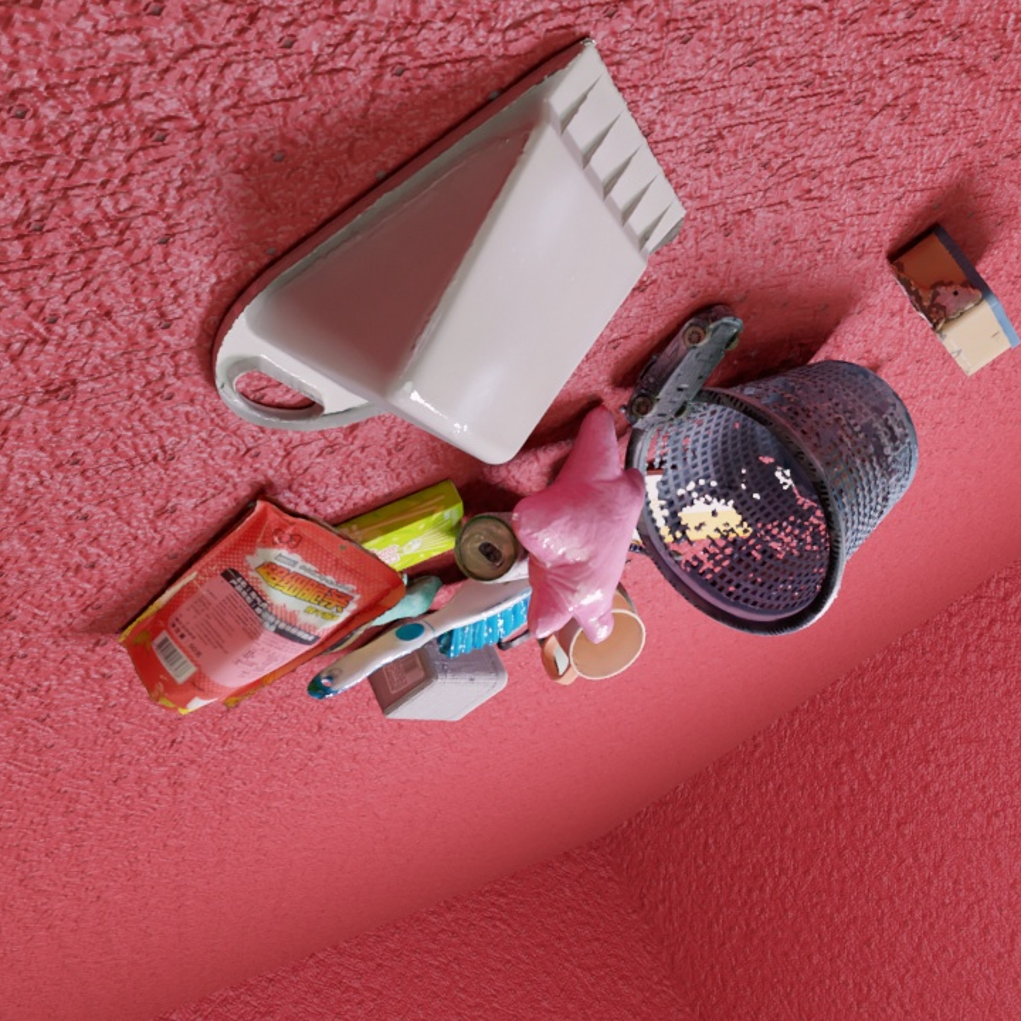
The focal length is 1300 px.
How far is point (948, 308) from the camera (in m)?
1.095
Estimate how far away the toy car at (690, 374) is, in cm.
101.8
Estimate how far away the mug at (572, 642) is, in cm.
144.8
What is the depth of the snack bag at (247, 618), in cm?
96.5
